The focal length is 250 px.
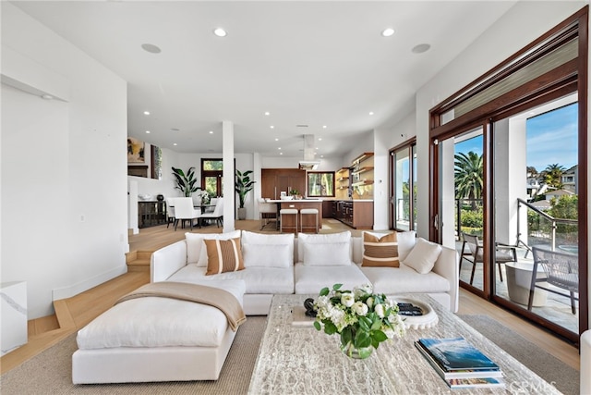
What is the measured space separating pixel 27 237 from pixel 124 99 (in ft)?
8.07

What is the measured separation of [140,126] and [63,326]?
5584mm

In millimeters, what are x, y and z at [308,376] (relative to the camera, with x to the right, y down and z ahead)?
(67, 890, 1261)

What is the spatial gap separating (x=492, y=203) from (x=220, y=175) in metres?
10.1

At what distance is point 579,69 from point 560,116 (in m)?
0.51

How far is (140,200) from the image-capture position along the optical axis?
845cm

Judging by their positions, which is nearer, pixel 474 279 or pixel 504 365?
pixel 504 365

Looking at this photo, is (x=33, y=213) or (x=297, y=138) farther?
(x=297, y=138)

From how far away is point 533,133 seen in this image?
8.90 feet

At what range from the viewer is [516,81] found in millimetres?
2742

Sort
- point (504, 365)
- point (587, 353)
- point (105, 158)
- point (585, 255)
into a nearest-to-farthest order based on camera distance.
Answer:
1. point (587, 353)
2. point (504, 365)
3. point (585, 255)
4. point (105, 158)

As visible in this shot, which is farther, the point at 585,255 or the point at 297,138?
the point at 297,138

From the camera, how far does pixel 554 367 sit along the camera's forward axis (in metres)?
1.93

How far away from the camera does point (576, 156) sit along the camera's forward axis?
225 cm

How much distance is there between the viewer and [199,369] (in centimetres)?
178

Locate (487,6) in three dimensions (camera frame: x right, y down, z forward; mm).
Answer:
(1948, -1934, 2580)

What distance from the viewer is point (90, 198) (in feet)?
11.6

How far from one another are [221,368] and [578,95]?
355 centimetres

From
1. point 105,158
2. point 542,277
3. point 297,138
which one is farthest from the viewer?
point 297,138

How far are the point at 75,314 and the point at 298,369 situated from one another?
2998 millimetres

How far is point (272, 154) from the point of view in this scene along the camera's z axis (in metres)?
11.8

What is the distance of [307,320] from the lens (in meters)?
1.79

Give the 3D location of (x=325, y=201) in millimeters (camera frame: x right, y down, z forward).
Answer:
(1454, 179, 12297)
